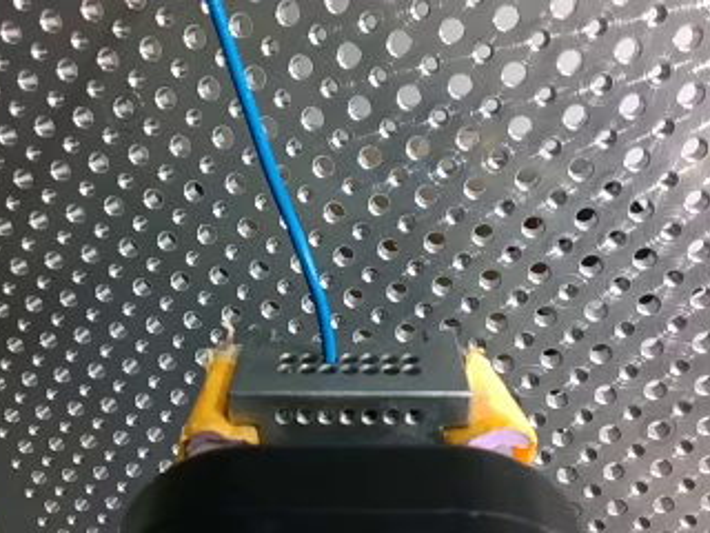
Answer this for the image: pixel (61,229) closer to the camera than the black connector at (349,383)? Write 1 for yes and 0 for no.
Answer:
0
